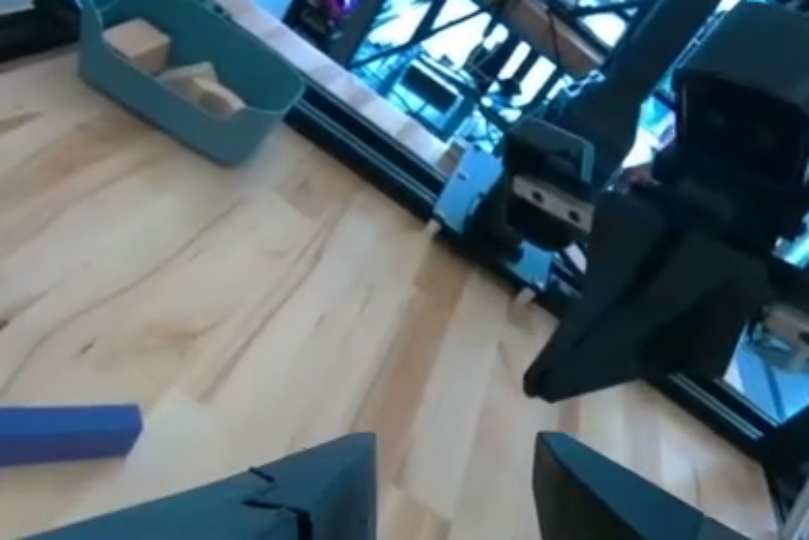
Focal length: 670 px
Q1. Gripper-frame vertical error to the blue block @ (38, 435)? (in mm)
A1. down by 72 mm

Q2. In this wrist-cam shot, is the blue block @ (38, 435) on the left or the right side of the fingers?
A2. left

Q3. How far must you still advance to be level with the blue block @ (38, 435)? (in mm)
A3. 150 mm

